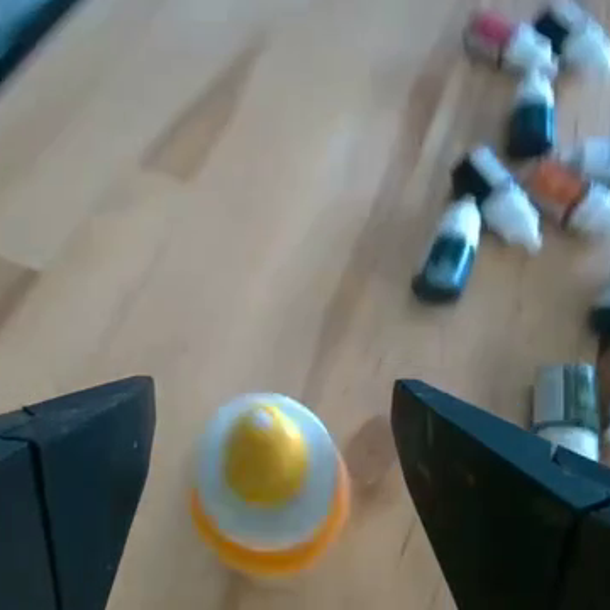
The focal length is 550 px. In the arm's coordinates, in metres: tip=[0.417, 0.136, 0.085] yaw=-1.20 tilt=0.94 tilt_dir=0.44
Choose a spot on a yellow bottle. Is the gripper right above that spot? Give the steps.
Yellow bottle: at (265, 468)
Going straight down, the gripper lands at: (286, 506)
Gap right in the picture ≈ -0.005 m
Gap up in the picture ≈ -0.014 m, after correcting for the viewing angle (in raw pixels, the point is above the landing spot)
Picture right, in the arm's axes = (cos(yaw), sin(yaw)) = (cos(-1.20), sin(-1.20)) = (0.362, -0.932)
Picture up, in the arm's axes = (-sin(yaw), cos(yaw)) = (0.932, 0.362)
Move = gap right · picture right + gap up · picture up = -0.005 · (0.362, -0.932) + (-0.014) · (0.932, 0.362) = (-0.015, 0.000) m
Goal = tip + move = (0.417, 0.136) + (-0.015, 0.000) = (0.402, 0.136) m
Length of the move = √((-0.015)² + 0.000²) = 0.015 m
Lined up (within 0.02 m)? 0.015 < 0.02, so yes
